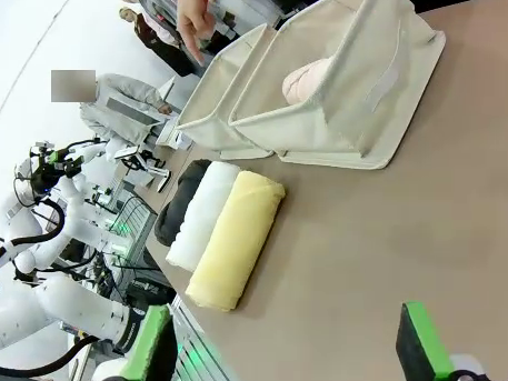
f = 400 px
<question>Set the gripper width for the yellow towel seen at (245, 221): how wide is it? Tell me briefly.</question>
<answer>About 7.4 cm, judging by the image.</answer>
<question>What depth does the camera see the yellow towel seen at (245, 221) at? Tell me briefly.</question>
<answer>57.8 cm.</answer>
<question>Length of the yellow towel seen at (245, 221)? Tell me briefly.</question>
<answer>Roughly 20.4 cm at its longest.</answer>
